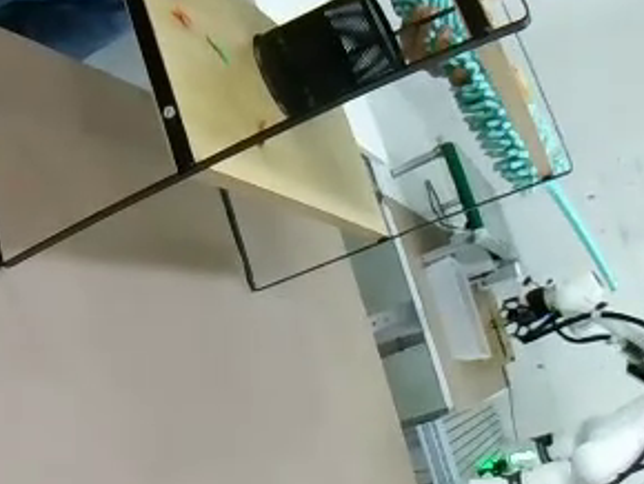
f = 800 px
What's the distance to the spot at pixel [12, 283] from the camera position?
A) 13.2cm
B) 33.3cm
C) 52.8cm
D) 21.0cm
C
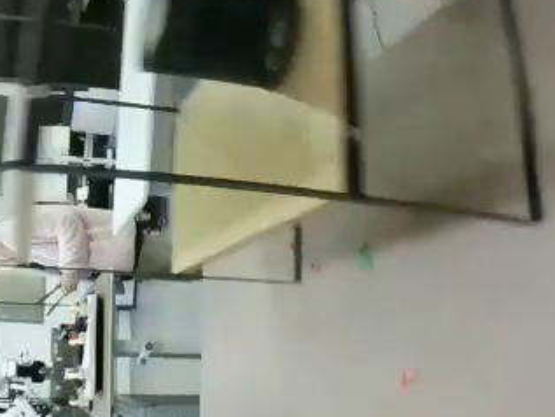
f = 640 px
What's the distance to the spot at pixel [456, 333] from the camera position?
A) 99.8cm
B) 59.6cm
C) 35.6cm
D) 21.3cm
B
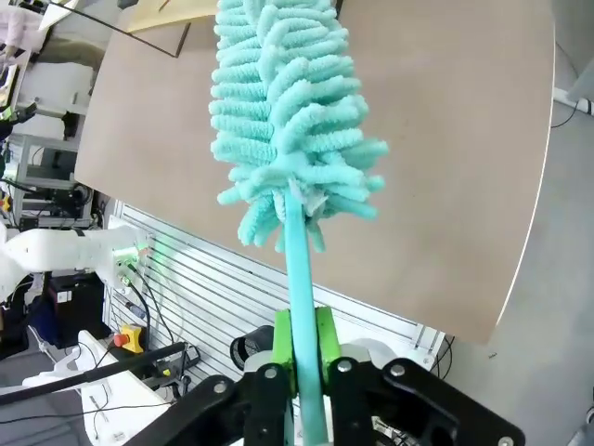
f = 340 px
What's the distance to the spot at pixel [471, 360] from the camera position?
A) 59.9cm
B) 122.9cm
B
